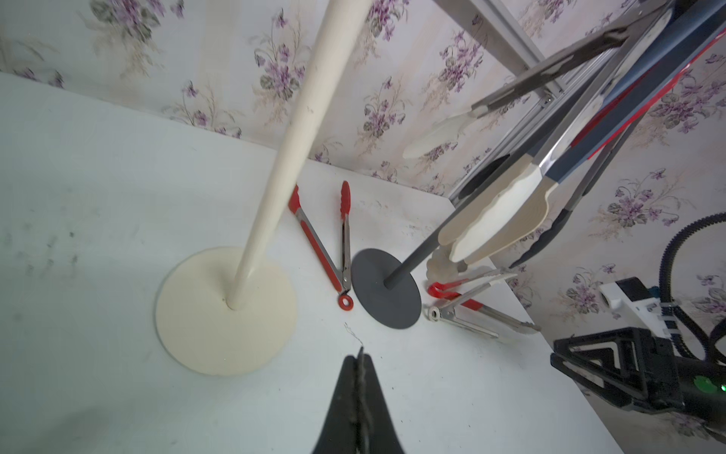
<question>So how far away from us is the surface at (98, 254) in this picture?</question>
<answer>It's about 247 millimetres away.</answer>
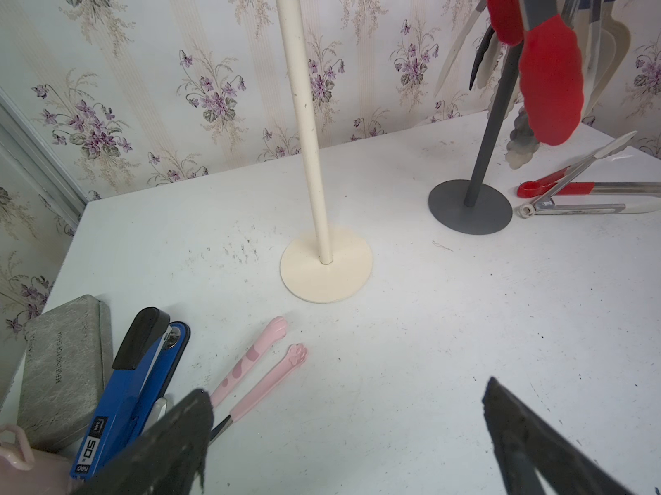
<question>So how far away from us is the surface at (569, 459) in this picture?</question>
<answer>It's about 60 millimetres away.</answer>
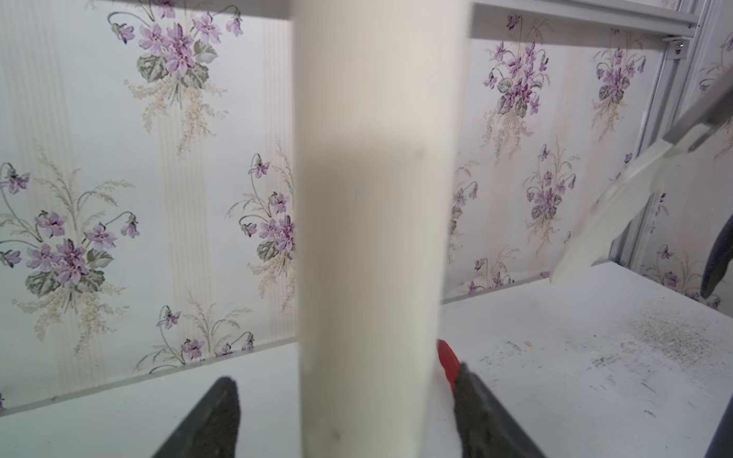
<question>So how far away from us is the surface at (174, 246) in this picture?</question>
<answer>It's about 362 millimetres away.</answer>
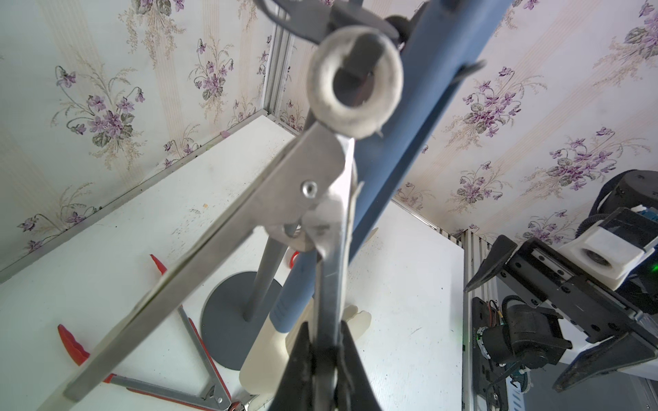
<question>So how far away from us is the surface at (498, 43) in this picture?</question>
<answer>It's about 472 millimetres away.</answer>
